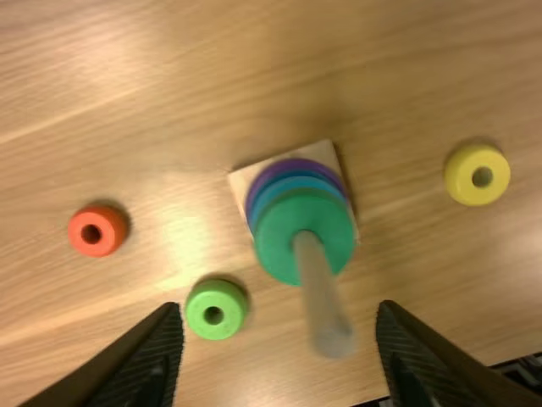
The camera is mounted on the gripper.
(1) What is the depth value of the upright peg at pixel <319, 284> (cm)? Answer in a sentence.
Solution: The camera sees the upright peg at pixel <319, 284> at a depth of 12.8 cm.
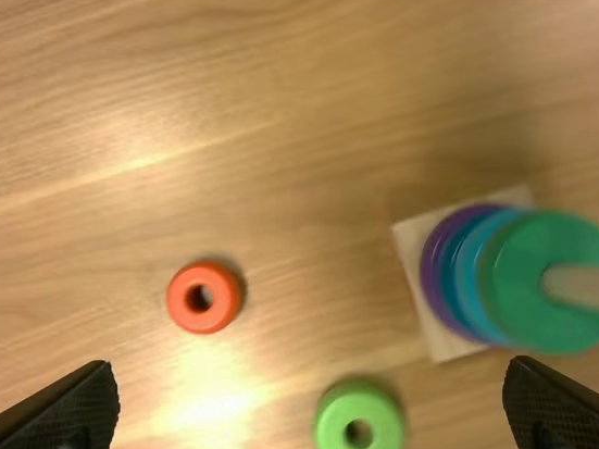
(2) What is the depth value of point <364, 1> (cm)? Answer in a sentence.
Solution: The camera sees point <364, 1> at a depth of 27.8 cm.
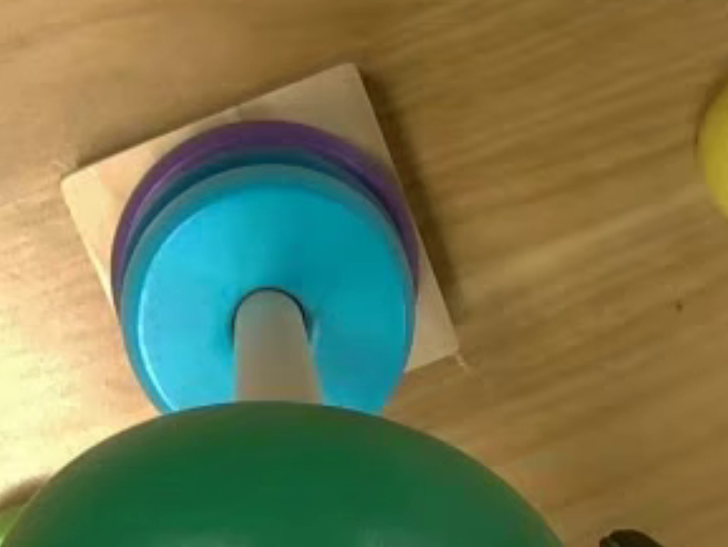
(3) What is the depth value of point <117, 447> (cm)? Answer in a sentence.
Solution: The camera sees point <117, 447> at a depth of 8.7 cm.
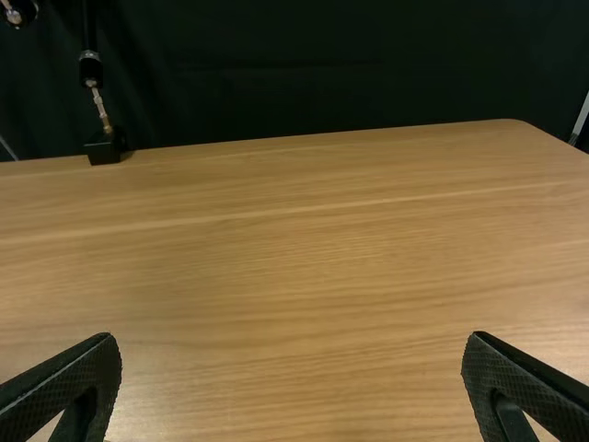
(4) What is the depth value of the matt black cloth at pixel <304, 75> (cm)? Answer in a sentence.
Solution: The camera sees the matt black cloth at pixel <304, 75> at a depth of 66.1 cm.
